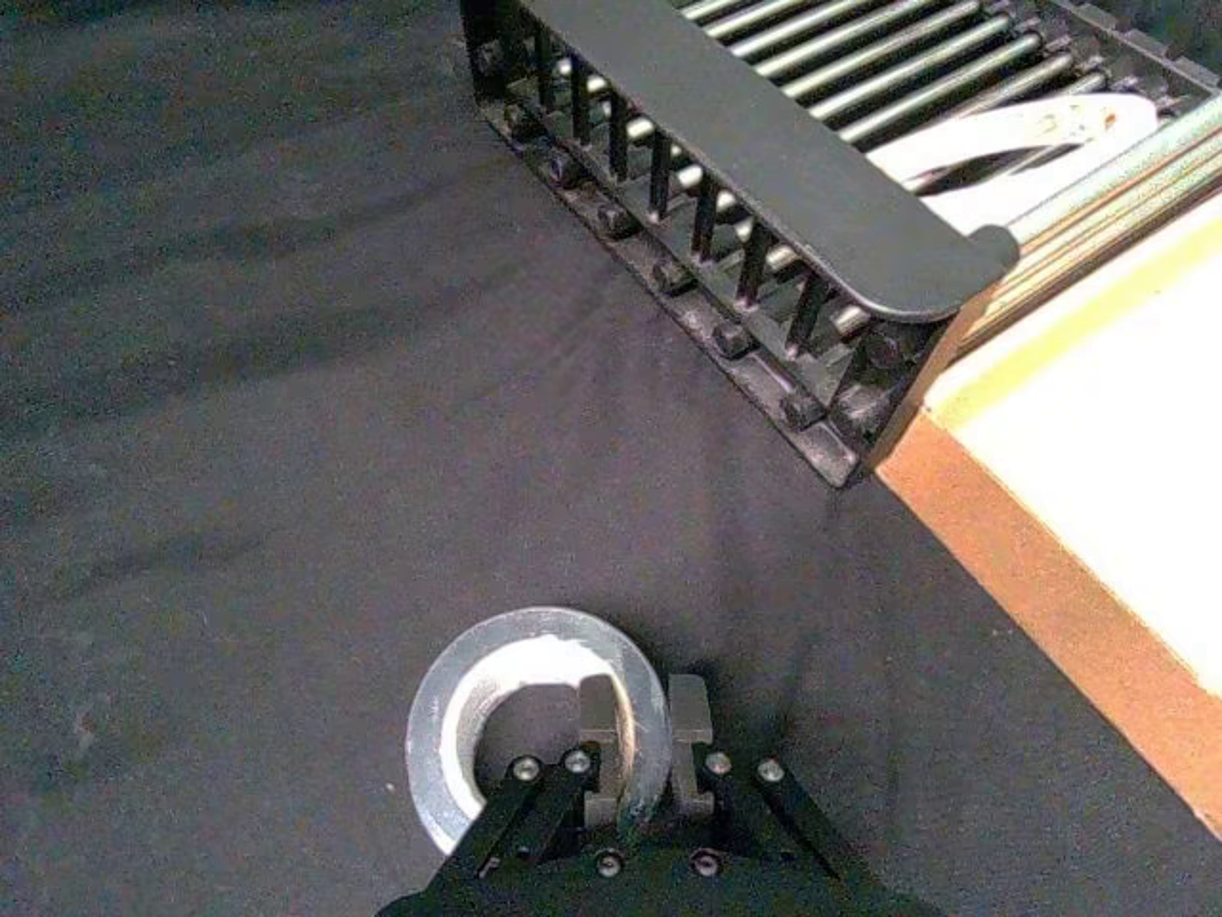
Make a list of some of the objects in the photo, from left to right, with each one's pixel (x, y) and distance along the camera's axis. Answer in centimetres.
1. black metal roller rack: [716, 148]; 16.8 cm
2. white plastic handle: [1104, 127]; 21.8 cm

